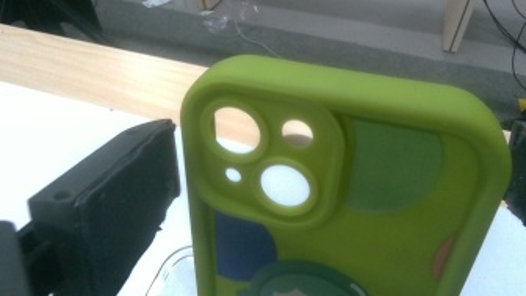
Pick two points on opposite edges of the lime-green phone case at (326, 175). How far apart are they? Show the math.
True size ≈ 6.7 cm
Edges: (187, 175), (511, 175)
Apparent size = 511 - 187 = 324 px
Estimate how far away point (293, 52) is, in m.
1.45
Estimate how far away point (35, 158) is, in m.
0.24
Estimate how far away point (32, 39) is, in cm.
38.2
